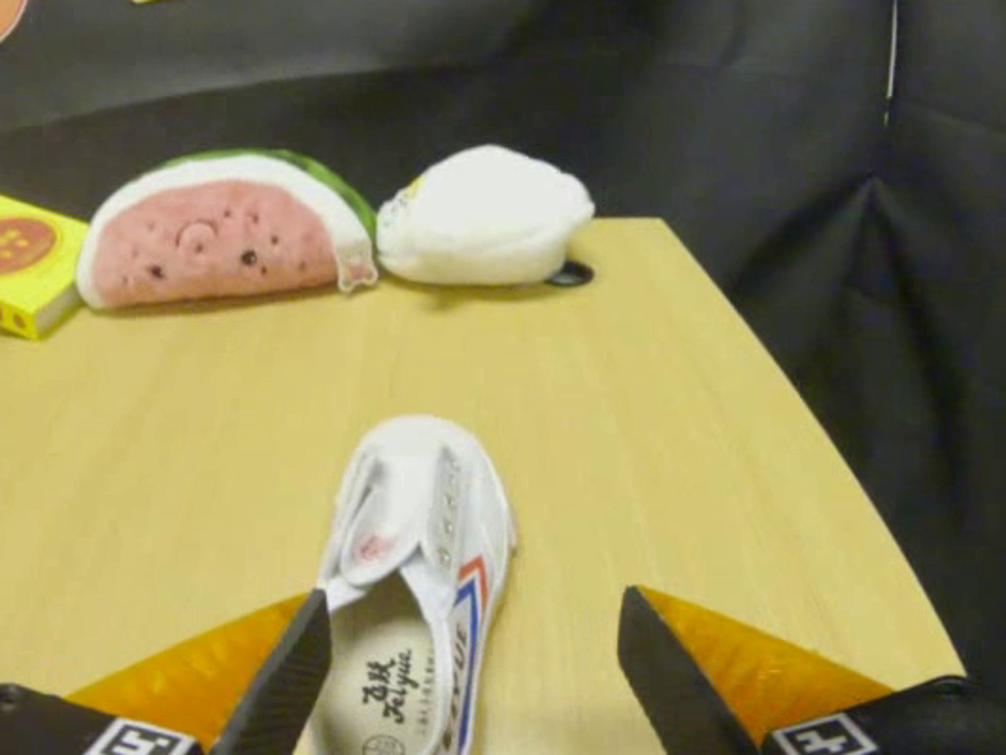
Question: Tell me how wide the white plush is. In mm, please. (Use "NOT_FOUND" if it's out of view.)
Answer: 191

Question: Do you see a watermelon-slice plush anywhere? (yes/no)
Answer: yes

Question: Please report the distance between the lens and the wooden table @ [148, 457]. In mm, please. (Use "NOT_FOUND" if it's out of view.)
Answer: 343

